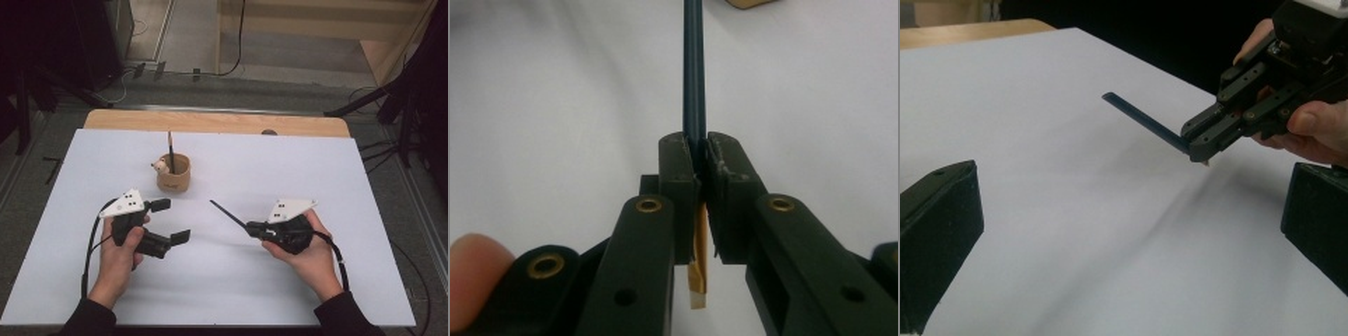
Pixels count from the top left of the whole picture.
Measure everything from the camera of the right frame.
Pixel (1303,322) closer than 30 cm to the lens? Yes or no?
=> Yes.
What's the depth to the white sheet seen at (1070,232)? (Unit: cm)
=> About 21 cm.
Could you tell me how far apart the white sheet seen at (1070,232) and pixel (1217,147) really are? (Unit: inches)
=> About 5 in.
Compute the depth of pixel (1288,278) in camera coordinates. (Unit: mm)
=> About 253 mm.
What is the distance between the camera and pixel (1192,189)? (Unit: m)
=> About 0.30 m.
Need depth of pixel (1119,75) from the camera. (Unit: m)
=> About 0.46 m.
